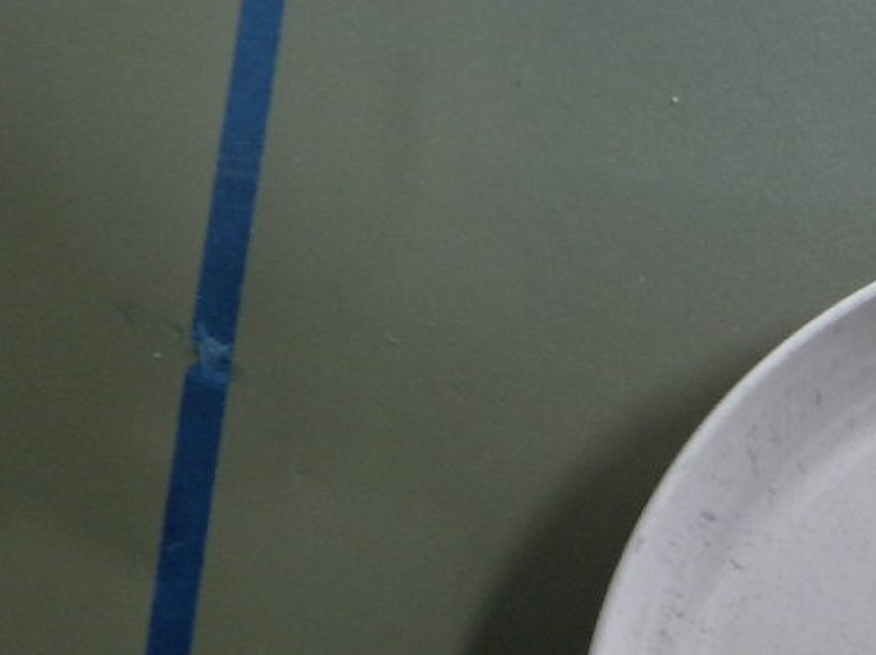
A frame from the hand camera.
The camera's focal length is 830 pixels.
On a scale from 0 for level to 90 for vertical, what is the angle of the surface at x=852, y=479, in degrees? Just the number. 3
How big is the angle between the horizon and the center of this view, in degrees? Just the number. 88
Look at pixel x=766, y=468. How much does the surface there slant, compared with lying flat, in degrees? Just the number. 29
